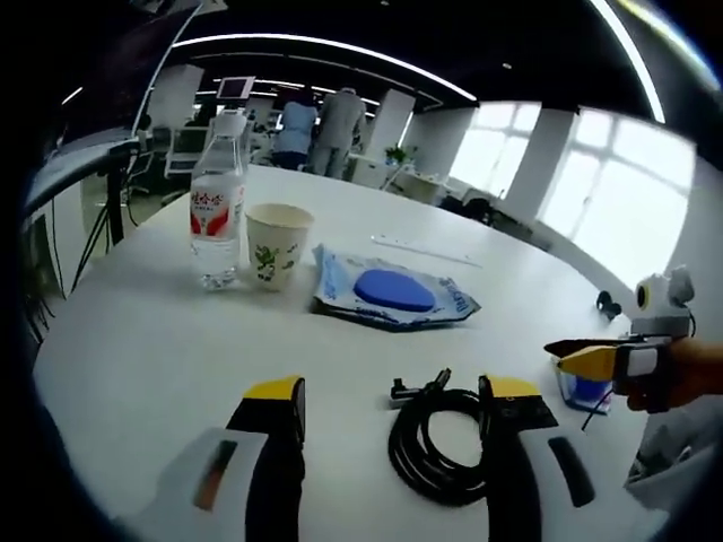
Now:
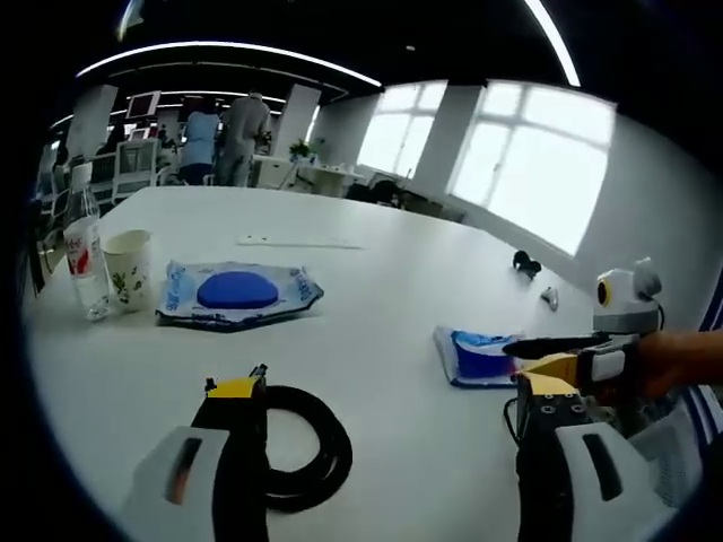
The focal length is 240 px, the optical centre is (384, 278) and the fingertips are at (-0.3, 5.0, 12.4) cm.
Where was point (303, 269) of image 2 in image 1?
[450, 280]
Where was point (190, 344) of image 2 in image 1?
[353, 339]
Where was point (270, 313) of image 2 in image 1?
[435, 319]
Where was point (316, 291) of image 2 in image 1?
[473, 305]
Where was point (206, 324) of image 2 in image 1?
[371, 320]
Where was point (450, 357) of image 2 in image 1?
[567, 380]
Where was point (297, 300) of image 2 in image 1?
[454, 310]
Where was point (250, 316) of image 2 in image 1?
[418, 319]
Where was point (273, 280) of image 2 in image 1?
[427, 286]
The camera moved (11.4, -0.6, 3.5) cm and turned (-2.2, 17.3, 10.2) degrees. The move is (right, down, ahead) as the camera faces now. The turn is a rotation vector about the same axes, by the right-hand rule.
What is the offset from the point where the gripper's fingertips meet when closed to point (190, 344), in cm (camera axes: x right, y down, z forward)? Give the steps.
Match in image 1: (353, 339)
Lens distortion: too large to triangulate
Depth by eye ~ 18.0 cm
Right of the camera ~ -20.0 cm
Down from the camera ~ 6.8 cm
Offset = (right, down, depth) - fingertips = (-20.0, 6.8, 18.0) - (-0.3, 5.0, 12.4) = (-19.7, 1.8, 5.6) cm
Between the fingers? no
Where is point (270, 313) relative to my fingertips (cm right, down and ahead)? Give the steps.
Match in image 1: (435, 319)
Lens distortion: too large to triangulate
Depth by eye ~ 25.7 cm
Right of the camera ~ -13.3 cm
Down from the camera ~ 4.0 cm
Offset = (right, down, depth) - fingertips = (-13.3, 4.0, 25.7) - (-0.3, 5.0, 12.4) = (-13.0, -1.0, 13.3) cm
Between the fingers? no
